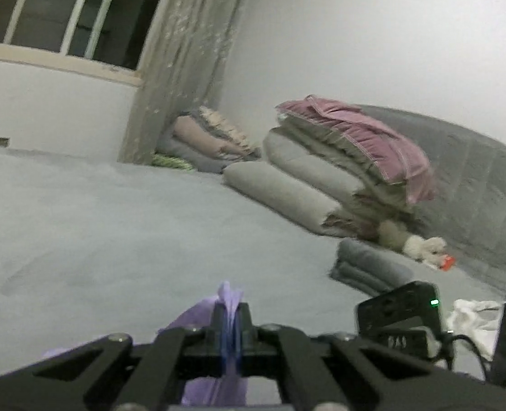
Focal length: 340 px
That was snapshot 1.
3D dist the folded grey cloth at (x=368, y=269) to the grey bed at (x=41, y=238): 0.686 m
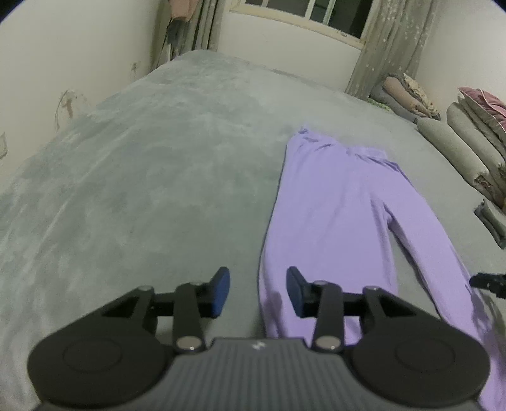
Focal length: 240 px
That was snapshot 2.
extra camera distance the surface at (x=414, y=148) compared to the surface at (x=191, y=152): 0.464 m
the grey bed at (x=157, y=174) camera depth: 0.254 m
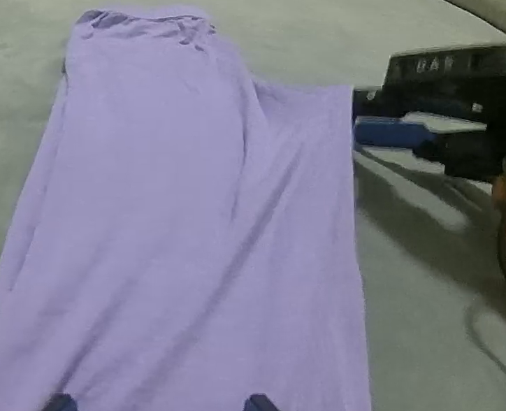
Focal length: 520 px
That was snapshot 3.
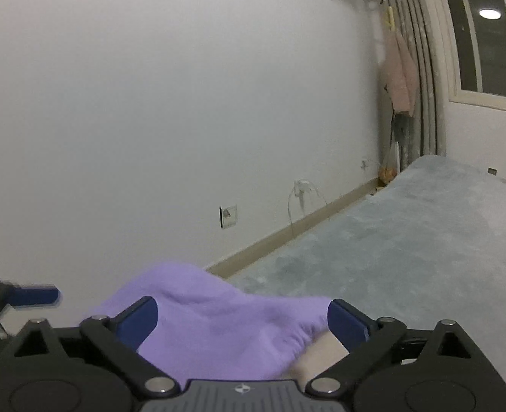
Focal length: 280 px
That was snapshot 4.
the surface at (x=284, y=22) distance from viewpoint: 1.279 m
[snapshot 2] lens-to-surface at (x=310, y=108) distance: 0.658 m
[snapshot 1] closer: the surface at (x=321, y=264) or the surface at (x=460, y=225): the surface at (x=321, y=264)
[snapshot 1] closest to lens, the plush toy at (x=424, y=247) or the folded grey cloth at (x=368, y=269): the folded grey cloth
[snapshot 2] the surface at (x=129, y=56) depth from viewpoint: 1.319 m
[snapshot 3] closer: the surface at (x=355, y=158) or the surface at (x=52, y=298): the surface at (x=52, y=298)
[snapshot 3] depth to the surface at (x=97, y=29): 0.437 m
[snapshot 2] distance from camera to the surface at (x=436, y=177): 0.607 m
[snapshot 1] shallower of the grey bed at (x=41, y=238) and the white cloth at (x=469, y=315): the grey bed
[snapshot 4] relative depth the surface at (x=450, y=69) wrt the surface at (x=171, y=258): 0.754 m
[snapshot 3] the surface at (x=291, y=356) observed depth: 0.182 m
